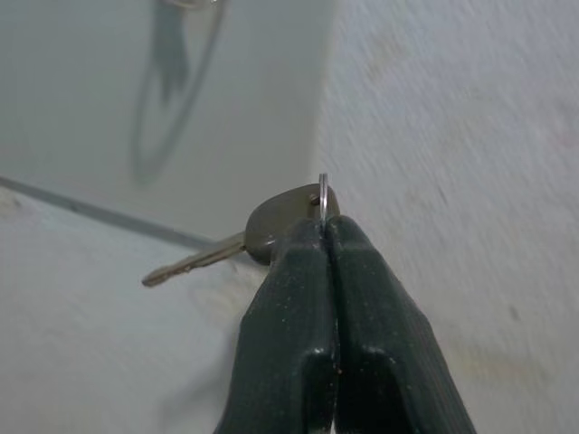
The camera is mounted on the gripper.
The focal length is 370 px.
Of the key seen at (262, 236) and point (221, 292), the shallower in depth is the key seen at (262, 236).
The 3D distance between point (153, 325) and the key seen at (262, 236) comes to 11 cm.
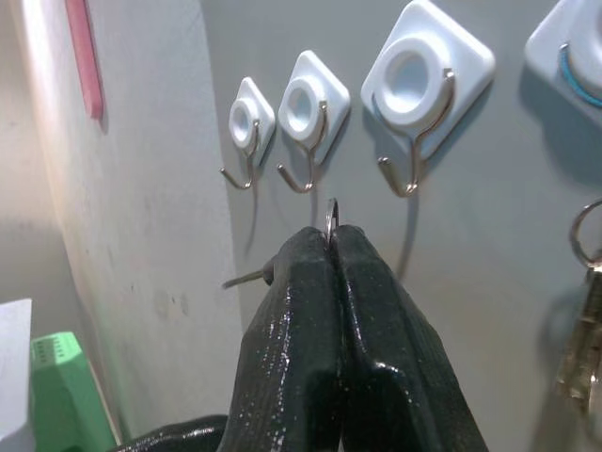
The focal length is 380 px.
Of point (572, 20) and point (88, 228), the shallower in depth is point (572, 20).
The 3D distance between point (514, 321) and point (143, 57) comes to 38 cm.
